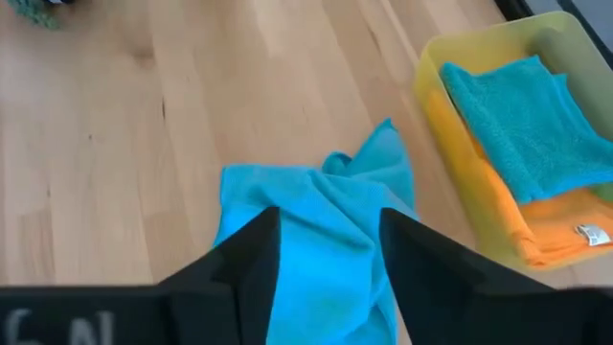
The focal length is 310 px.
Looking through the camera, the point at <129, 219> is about 338 millimetres away.
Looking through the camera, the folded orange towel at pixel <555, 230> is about 279 millimetres away.
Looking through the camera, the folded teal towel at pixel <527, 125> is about 324 millimetres away.
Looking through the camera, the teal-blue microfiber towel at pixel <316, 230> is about 278 millimetres away.
